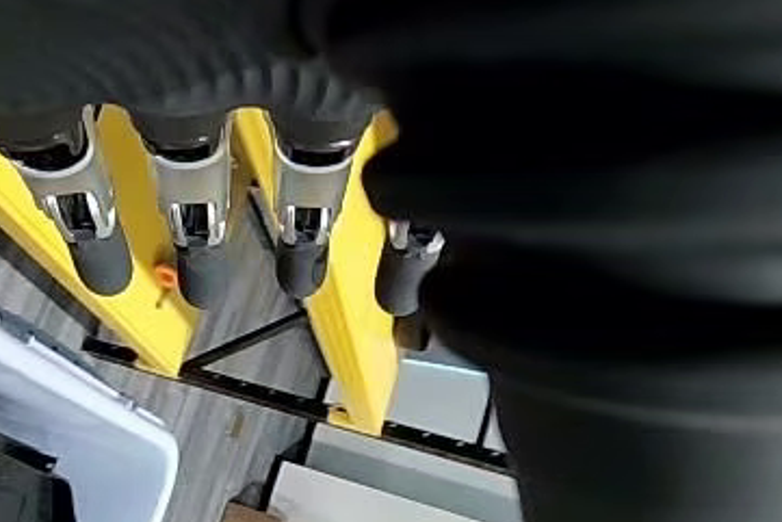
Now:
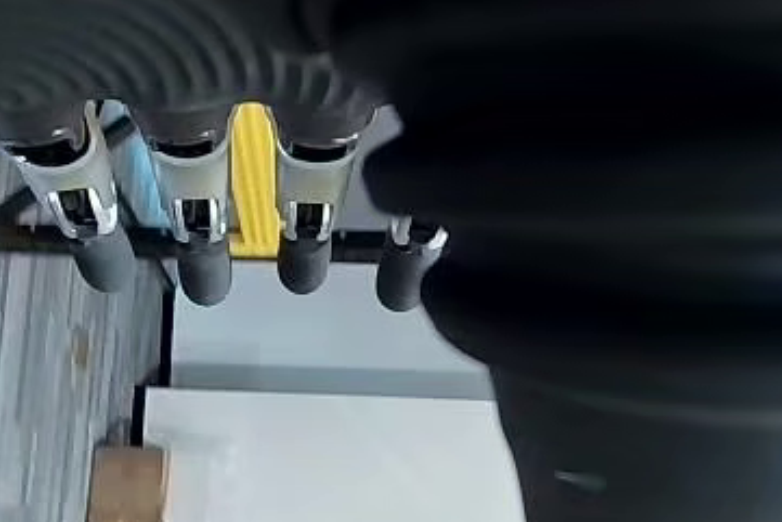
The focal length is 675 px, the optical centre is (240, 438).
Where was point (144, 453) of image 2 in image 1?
[265, 518]
